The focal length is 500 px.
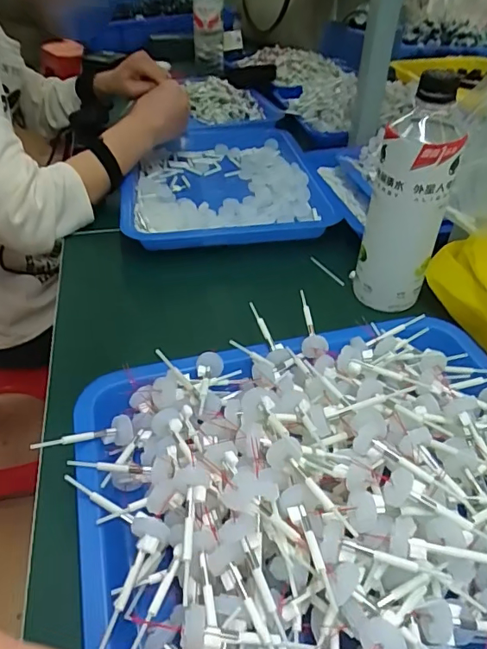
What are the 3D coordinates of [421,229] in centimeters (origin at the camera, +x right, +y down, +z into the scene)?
(16.1, -8.6, 45.0)

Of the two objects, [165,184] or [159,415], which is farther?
[165,184]

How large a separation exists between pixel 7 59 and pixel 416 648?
0.815 metres

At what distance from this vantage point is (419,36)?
137.7 cm

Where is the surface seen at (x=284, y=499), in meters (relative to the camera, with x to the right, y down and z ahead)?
(0.023, 0.098, 0.280)

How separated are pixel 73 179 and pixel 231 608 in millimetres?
499

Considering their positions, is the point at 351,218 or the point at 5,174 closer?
the point at 5,174

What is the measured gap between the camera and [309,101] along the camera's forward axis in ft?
2.837

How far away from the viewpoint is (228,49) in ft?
3.740

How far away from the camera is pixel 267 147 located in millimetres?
799

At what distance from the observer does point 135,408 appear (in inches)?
14.90

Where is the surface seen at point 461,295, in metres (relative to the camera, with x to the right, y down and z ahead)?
(0.198, -0.026, 0.453)

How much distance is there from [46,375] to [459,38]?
1.362m

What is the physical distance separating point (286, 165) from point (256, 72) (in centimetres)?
43.1

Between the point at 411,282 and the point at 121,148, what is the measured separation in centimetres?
43.0

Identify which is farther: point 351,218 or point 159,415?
point 351,218

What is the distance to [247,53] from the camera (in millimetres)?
1197

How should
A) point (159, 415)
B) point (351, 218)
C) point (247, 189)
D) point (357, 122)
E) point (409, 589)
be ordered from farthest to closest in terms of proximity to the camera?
point (357, 122), point (247, 189), point (351, 218), point (159, 415), point (409, 589)

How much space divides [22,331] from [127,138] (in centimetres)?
35.0

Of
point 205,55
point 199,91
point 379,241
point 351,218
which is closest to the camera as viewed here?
point 379,241

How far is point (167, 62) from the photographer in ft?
3.989

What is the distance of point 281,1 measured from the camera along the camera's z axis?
1.643 m

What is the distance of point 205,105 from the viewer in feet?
3.091
